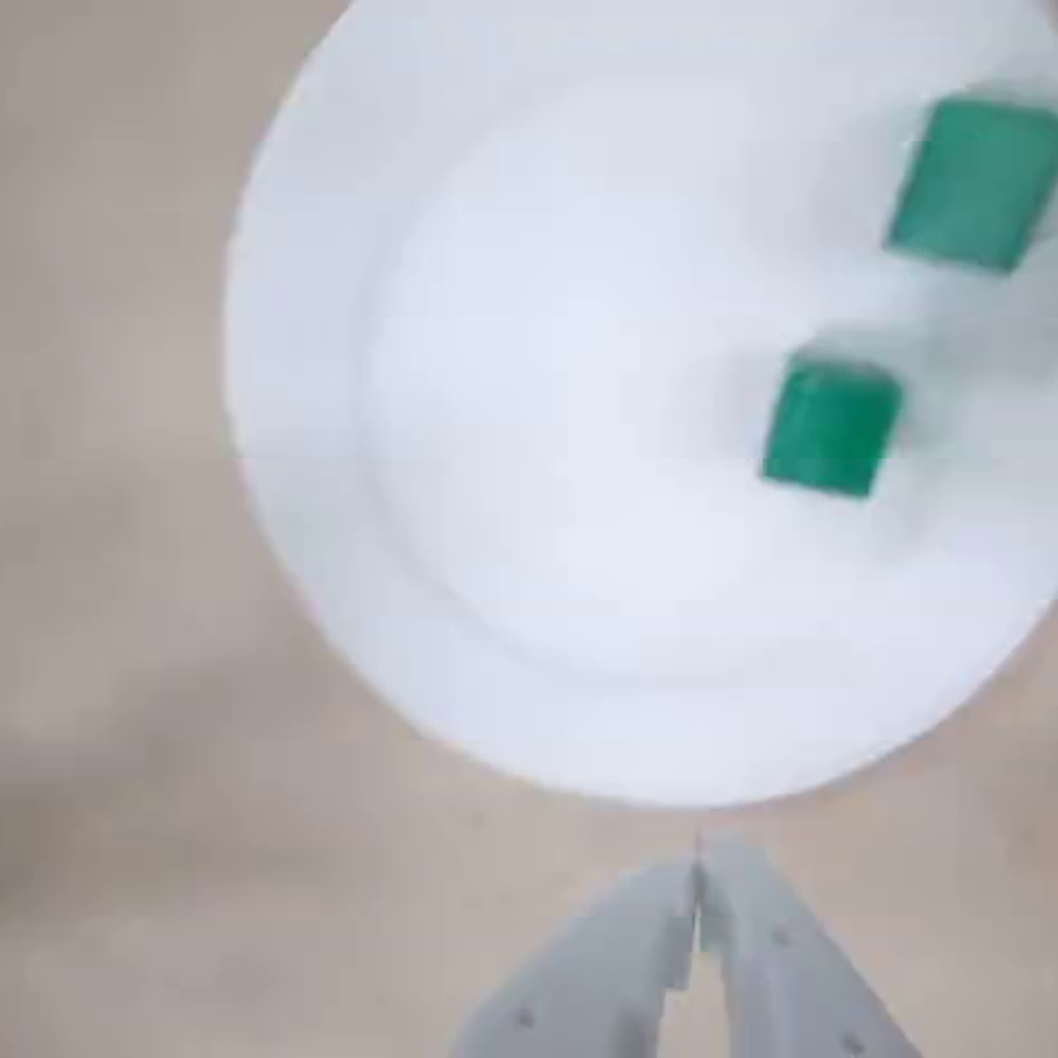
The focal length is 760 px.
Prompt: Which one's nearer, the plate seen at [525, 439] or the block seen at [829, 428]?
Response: block

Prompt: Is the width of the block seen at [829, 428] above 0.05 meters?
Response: no

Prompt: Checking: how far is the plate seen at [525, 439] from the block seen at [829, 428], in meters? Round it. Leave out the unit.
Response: 0.06

